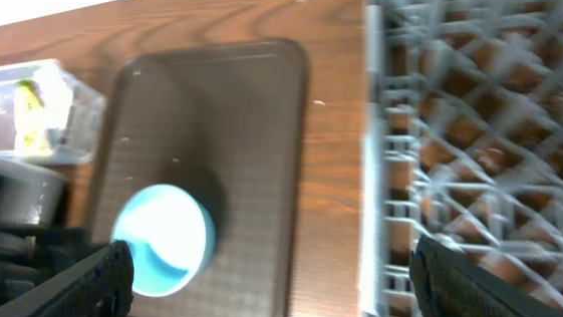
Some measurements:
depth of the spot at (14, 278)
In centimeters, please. It's 20.5 cm away.
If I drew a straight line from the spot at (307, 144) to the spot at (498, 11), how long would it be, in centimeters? Roughly 24.0 cm.
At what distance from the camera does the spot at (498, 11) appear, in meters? 0.339 m, roughly.
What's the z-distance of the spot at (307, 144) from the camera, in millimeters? I'd estimate 383 mm.
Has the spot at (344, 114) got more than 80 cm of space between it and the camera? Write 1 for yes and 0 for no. 0
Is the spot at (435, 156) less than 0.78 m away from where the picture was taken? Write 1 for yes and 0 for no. 1
